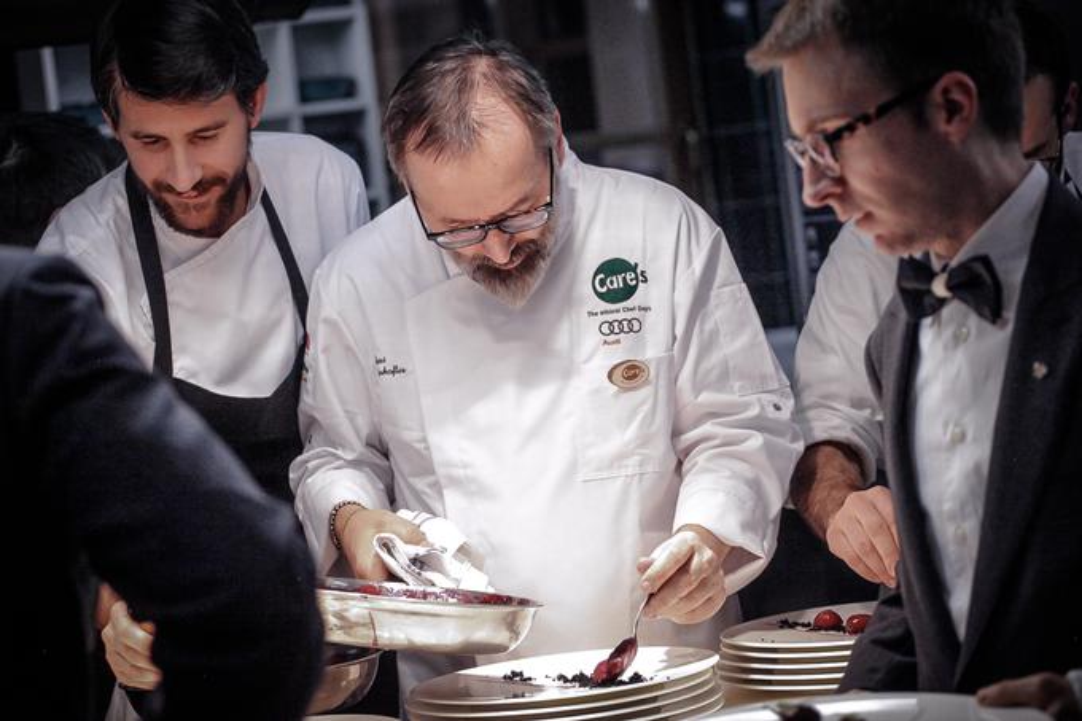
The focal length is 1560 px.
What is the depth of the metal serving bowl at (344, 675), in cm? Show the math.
Edges: (348, 646), (328, 713)
Actual size ≈ 8.8 cm
Size in the image = √((348 - 328)² + (713 - 646)²) = 70 px
Depth = focal length × actual size / size in the image = 1560 × 8.8 / 70 = 196.1 cm
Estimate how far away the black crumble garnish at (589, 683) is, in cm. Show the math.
Edges: (553, 677), (650, 680)
Actual size ≈ 12.3 cm
Size in the image = √((650 - 553)² + (680 - 677)²) = 97 px
Depth = focal length × actual size / size in the image = 1560 × 12.3 / 97 = 197.8 cm
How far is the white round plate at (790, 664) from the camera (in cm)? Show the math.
Edges: (718, 664), (846, 667)
Actual size ≈ 16.6 cm
Size in the image = √((846 - 718)² + (667 - 664)²) = 128 px
Depth = focal length × actual size / size in the image = 1560 × 16.6 / 128 = 202.3 cm
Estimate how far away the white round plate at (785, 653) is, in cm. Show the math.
Edges: (719, 655), (850, 654)
Actual size ≈ 16.9 cm
Size in the image = √((850 - 719)² + (655 - 654)²) = 131 px
Depth = focal length × actual size / size in the image = 1560 × 16.9 / 131 = 201.3 cm
